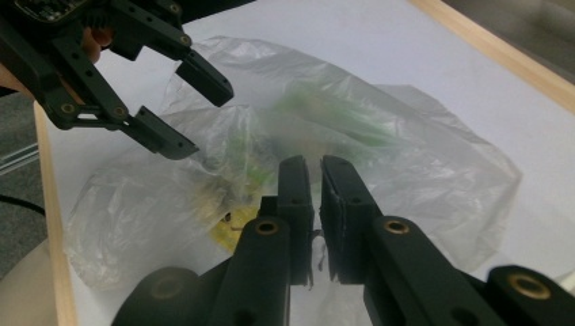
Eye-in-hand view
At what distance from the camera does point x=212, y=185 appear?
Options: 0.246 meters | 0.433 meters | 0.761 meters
0.246 meters
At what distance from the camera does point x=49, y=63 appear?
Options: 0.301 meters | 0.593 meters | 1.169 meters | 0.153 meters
0.153 meters
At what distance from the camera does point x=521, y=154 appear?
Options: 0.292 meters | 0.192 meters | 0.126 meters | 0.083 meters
0.292 meters
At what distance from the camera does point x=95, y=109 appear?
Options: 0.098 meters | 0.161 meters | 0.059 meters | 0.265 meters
0.161 meters
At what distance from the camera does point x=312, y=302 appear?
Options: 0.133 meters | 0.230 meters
0.230 meters
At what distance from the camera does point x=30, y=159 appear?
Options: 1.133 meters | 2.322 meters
1.133 meters
